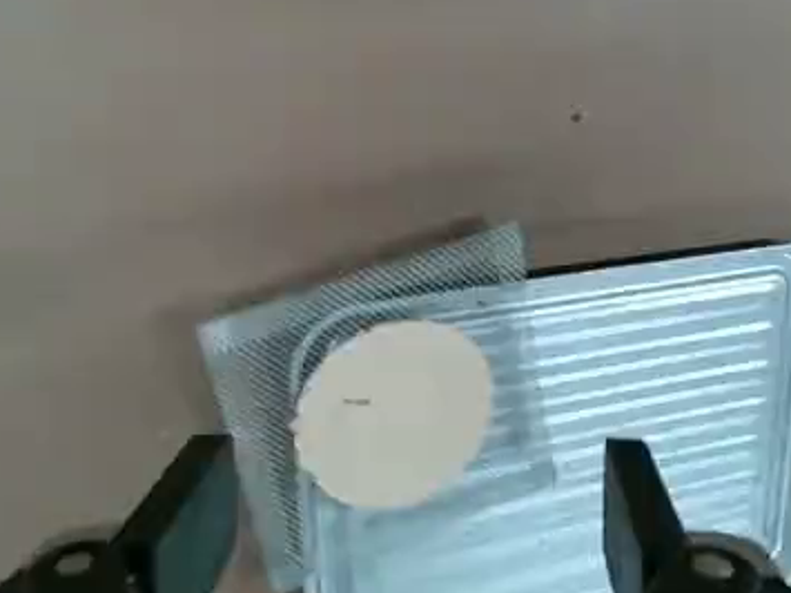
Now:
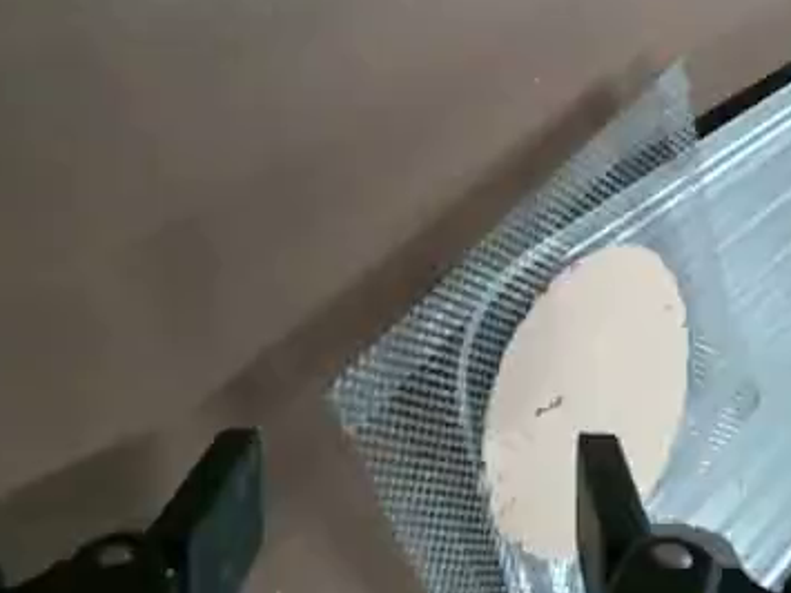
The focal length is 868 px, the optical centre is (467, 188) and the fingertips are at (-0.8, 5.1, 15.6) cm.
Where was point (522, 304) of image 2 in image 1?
[349, 333]
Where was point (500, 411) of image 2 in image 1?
[314, 389]
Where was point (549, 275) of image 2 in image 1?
[373, 323]
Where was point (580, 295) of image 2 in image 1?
[397, 344]
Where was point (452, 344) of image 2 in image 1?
[290, 336]
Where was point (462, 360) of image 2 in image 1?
[299, 349]
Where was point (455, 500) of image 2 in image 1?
[273, 428]
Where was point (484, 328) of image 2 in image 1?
[319, 338]
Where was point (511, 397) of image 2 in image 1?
[325, 384]
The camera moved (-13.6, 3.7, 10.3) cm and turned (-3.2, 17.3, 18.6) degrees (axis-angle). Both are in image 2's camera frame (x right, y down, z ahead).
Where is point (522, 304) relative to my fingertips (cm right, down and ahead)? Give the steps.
Same point in image 1: (349, 333)
Lens distortion: small
With the camera's turn undone = (349, 333) rotated by (3.2, -17.3, -18.6) degrees = (120, 371)
Parallax in x = 120 - 522 = -402 px
Pixels from centre = 120 - 467 = -347 px
Depth = (focal length * move right - pixels from centre * move ahead) / parallax = (868 * (-13.6) - (-347) * 10.3) / (-402) = (-11804.8 - (-3574.1)) / (-402) = -8230.7 / (-402) = 20.5 cm
Right of the camera = (x - centre x) * depth / focal length = (522 - 467) * 20.5 / 868 = 1.3 cm
Down from the camera = (y - centre y) * depth / focal length = (304 - 188) * 20.5 / 868 = 2.7 cm
From the fingertips = (right, down, depth) - fingertips = (1.3, 2.7, 20.5) - (-0.8, 5.1, 15.6) = (2.1, -2.4, 4.9) cm
Would the fingertips close on that exact spot? no
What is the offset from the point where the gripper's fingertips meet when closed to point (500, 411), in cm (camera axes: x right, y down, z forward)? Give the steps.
Same point in image 1: (314, 389)
Lens distortion: small
With the camera's turn undone = (314, 389) rotated by (3.2, -17.3, -18.6) degrees = (103, 441)
Parallax in x = 103 - 500 = -397 px
Pixels from centre = 103 - 467 = -364 px
Depth = (focal length * move right - pixels from centre * move ahead) / parallax = (868 * (-13.6) - (-364) * 10.3) / (-397) = (-11804.8 - (-3749.2)) / (-397) = -8055.6 / (-397) = 20.3 cm
Right of the camera = (x - centre x) * depth / focal length = (500 - 467) * 20.3 / 868 = 0.8 cm
Down from the camera = (y - centre y) * depth / focal length = (411 - 188) * 20.3 / 868 = 5.2 cm
From the fingertips = (right, down, depth) - fingertips = (0.8, 5.2, 20.3) - (-0.8, 5.1, 15.6) = (1.6, 0.1, 4.7) cm
Would the fingertips close on that exact spot? no
